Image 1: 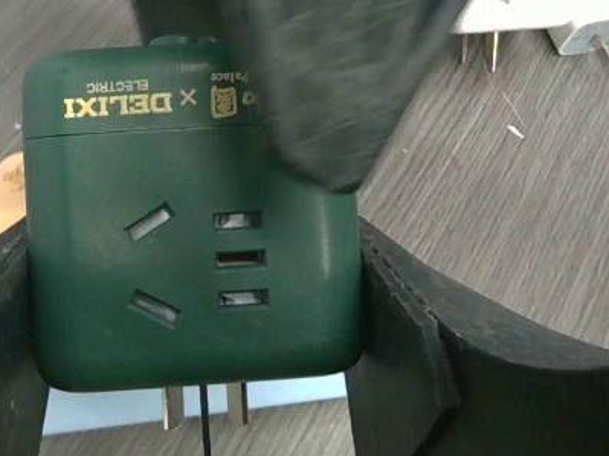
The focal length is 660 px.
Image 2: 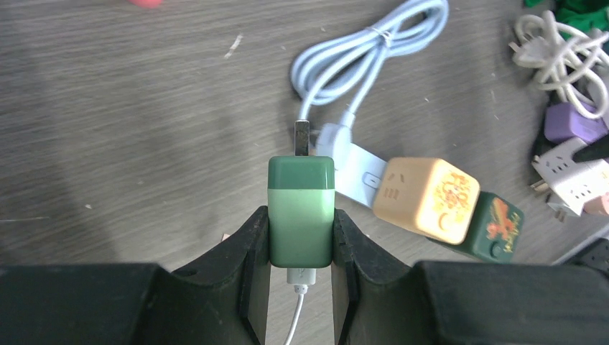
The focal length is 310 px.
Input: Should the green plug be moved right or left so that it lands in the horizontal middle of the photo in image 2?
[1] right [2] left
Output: [2] left
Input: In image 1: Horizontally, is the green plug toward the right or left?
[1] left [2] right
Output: [1] left
